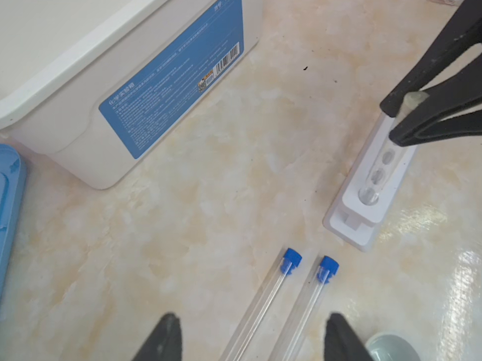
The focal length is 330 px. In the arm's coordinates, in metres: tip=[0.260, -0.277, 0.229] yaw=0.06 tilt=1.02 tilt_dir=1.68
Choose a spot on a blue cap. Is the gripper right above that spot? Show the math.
Blue cap: pixel (293, 258)
Spot straight below the gripper: (263, 351)
Error right in the picture ≈ 0.029 m
Error up in the picture ≈ 0.068 m
Picture right, in the arm's axes = (cos(yaw), sin(yaw)) = (cos(0.06), sin(0.06)) = (0.998, 0.060)
Picture up, in the arm's axes = (-sin(yaw), cos(yaw)) = (-0.060, 0.998)
Move = error right * picture right + error up * picture up = 0.029 * (0.998, 0.060) + 0.068 * (-0.060, 0.998) = (0.025, 0.070) m
Goal = tip + move = (0.260, -0.277) + (0.025, 0.070) = (0.285, -0.207) m
Length of the move = sqrt(0.025^2 + 0.070^2) = 0.074 m
Lined up (within 0.02 m)? 0.074 >= 0.02, so no
